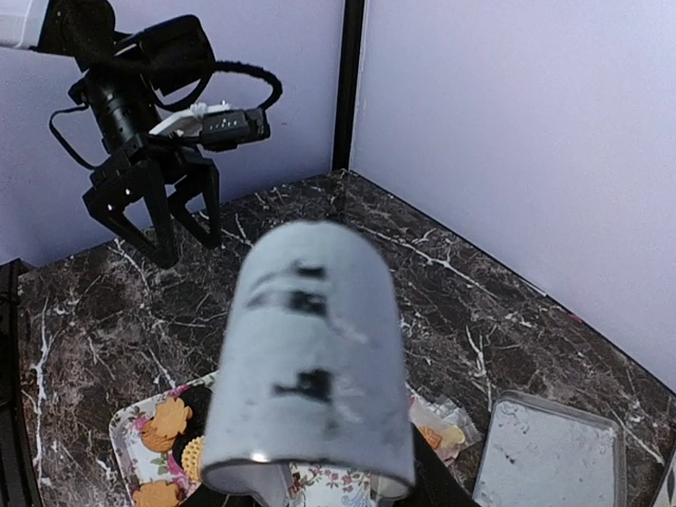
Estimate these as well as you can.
What's the camera-distance offset of the point at (326, 95) beyond the point at (482, 184)? (Unit: centimeters) Answer in a sentence. The gap is 15.8 centimetres.
What depth would a depth sensor at the camera report for the point at (195, 280)? (Unit: centimeters) Answer in a sentence. It's roughly 48.7 centimetres from the lens.
Measure the straight-line distance from the point at (411, 223) to the point at (326, 95). (Unit: centimeters) Tell me briefly. ~34.1 centimetres
